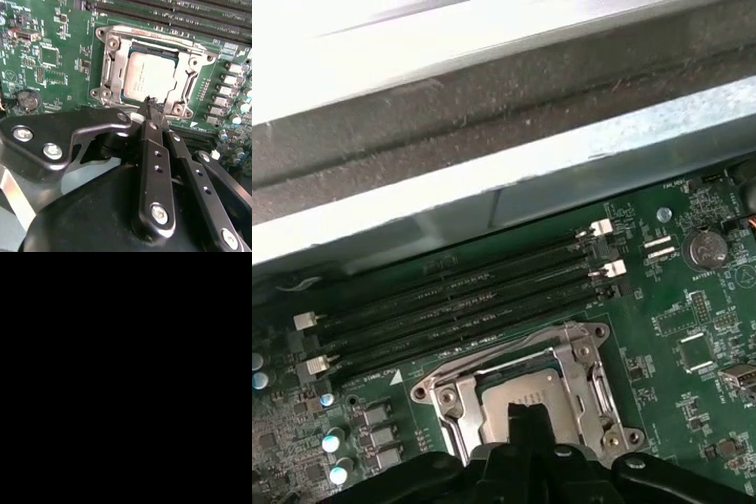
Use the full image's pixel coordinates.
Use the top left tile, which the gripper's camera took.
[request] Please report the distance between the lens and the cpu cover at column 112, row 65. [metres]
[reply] 0.181
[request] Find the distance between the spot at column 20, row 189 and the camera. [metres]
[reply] 0.068
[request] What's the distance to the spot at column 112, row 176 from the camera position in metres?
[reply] 0.080
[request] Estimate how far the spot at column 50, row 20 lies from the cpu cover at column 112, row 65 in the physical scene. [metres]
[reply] 0.063
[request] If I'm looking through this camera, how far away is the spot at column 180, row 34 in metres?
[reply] 0.165
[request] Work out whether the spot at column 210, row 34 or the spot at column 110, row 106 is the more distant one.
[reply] spot at column 110, row 106
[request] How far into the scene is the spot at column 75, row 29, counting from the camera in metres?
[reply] 0.176
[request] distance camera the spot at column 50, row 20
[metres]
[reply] 0.175
